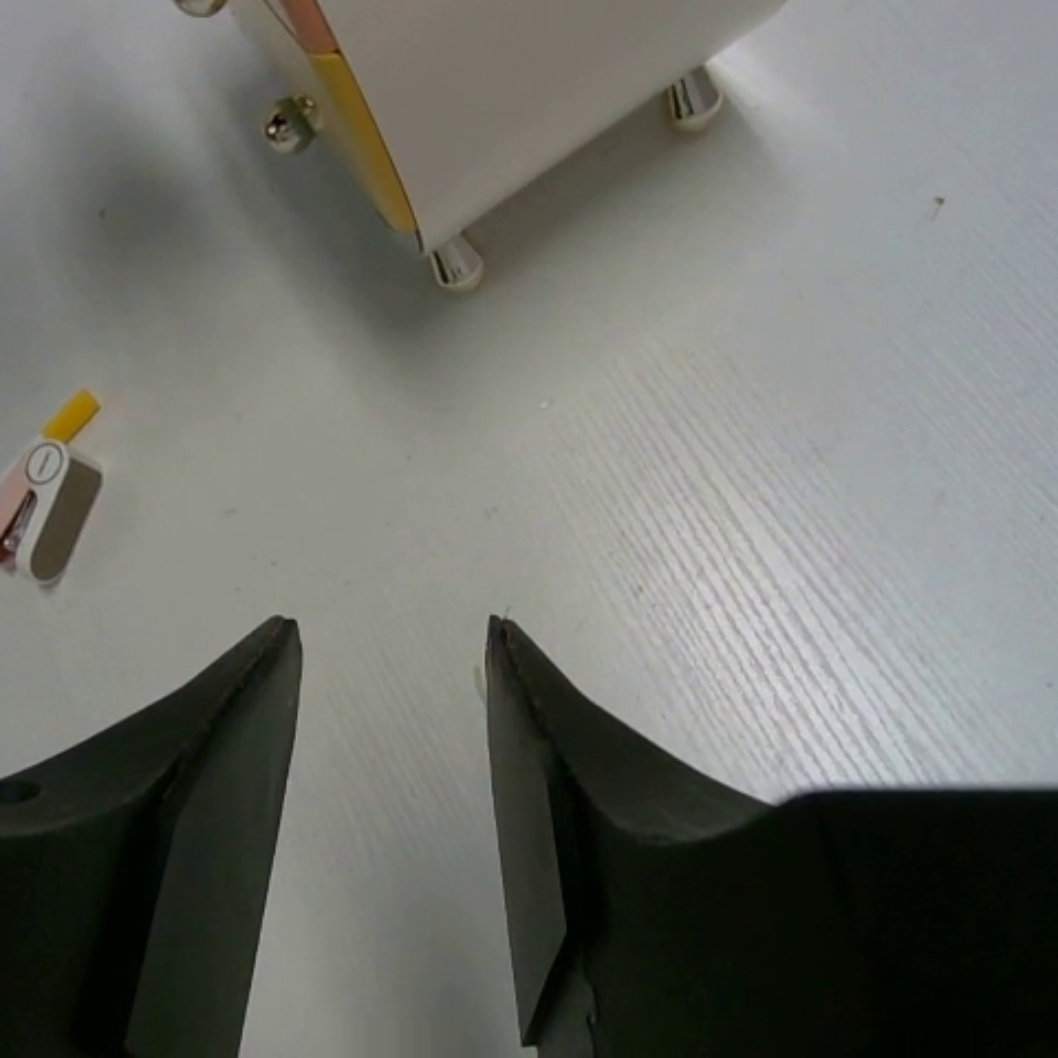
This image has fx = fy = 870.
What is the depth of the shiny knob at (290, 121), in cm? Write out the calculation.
True span ≈ 2.3 cm
Edges: (290, 98), (290, 153)
Span in pixels = 153 - 98 = 55 px
Depth = focal length · true span / span in pixels = 870 · 2.3 / 55 = 36.4 cm
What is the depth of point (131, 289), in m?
0.454
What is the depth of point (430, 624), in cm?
36.2
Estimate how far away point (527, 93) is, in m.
0.276
